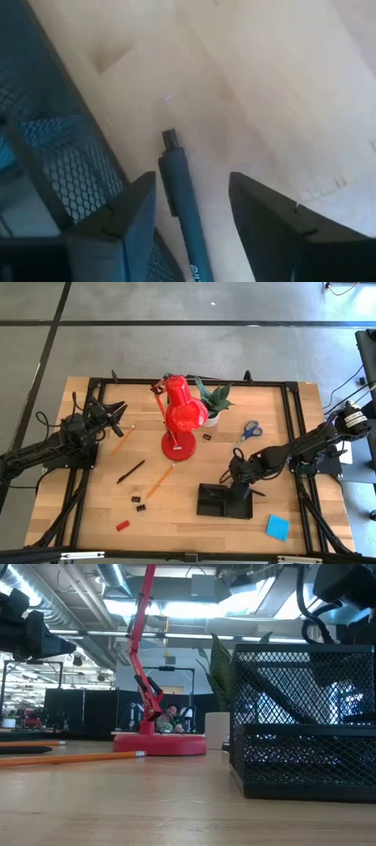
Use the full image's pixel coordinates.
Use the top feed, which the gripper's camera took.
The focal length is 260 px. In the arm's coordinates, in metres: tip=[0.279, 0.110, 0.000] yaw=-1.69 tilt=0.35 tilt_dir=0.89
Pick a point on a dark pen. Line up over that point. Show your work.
Dark pen: pixel (183, 205)
Spot straight below the gripper: (205, 178)
Error right in the picture ≈ -0.009 m
Error up in the picture ≈ -0.012 m
Picture right, in the arm's axes = (cos(yaw), sin(yaw)) = (cos(-1.69), sin(-1.69)) = (-0.119, -0.993)
Picture up, in the arm's axes = (-sin(yaw), cos(yaw)) = (0.993, -0.119)
Move = error right × picture right + error up × picture up = -0.009 × (-0.119, -0.993) + (-0.012) × (0.993, -0.119) = (-0.011, 0.010) m
Target = tip + move = (0.279, 0.110) + (-0.011, 0.010) = (0.268, 0.120) m
Distance to move = √((-0.011)² + 0.010²) = 0.015 m
Already lined up (within 0.02 m)? 0.015 < 0.02, so yes
